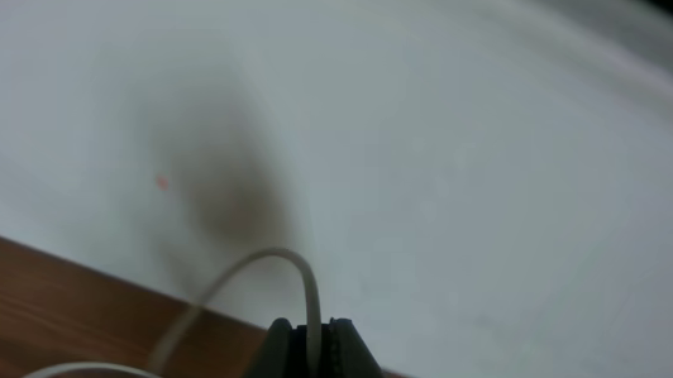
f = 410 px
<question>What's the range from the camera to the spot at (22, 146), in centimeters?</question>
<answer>It's roughly 28.1 cm from the lens.</answer>
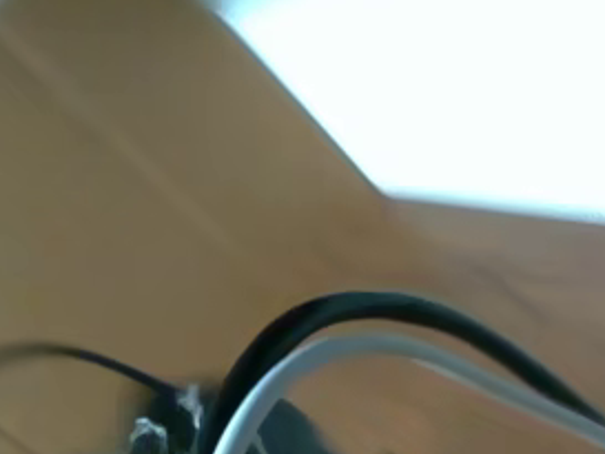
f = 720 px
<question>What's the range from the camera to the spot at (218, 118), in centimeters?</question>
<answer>It's roughly 98.0 cm from the lens.</answer>
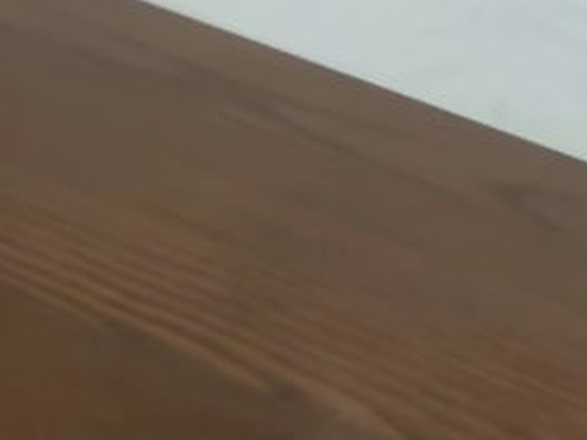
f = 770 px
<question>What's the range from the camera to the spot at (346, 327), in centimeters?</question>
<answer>It's roughly 37.1 cm from the lens.</answer>
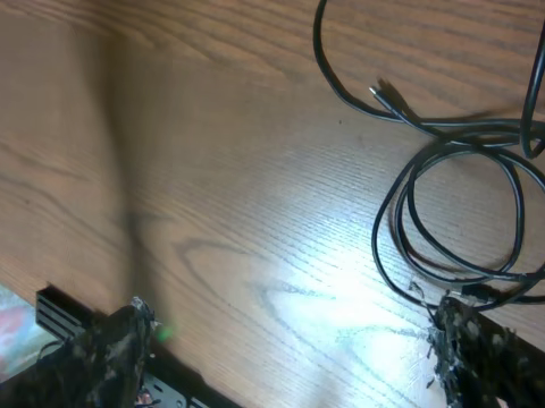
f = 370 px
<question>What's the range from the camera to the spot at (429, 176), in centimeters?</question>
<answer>It's roughly 29.7 cm from the lens.</answer>
